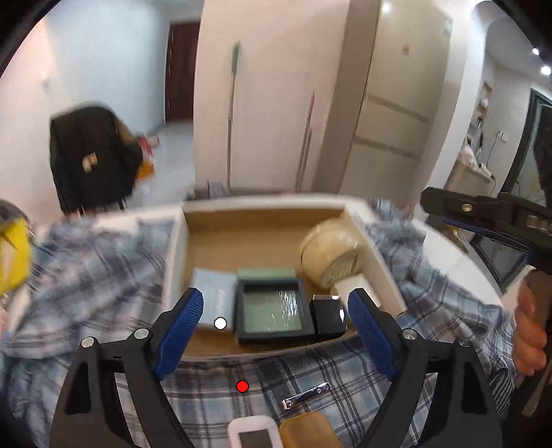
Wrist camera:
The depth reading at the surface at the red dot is 6.0 in.
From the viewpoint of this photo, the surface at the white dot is 7.0 in away.
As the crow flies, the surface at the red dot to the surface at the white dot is 2.5 in.
